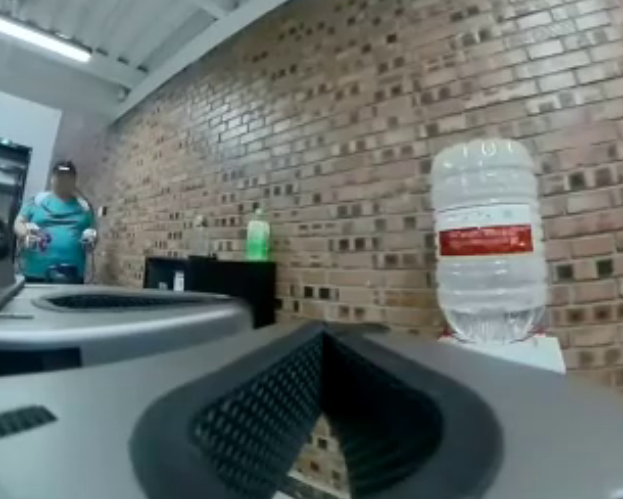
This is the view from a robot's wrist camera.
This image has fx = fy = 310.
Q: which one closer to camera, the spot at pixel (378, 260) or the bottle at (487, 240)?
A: The bottle at (487, 240) is closer to the camera.
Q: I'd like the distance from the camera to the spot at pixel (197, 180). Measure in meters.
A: About 1.75 meters.
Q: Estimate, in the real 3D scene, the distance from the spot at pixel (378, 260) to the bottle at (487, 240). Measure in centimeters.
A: It comes to 50 centimeters.
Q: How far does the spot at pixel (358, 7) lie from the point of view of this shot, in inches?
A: Its depth is about 42 inches.
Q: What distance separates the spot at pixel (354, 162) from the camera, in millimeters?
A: About 1095 millimeters from the camera.
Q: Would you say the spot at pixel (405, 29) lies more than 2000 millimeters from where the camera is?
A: No
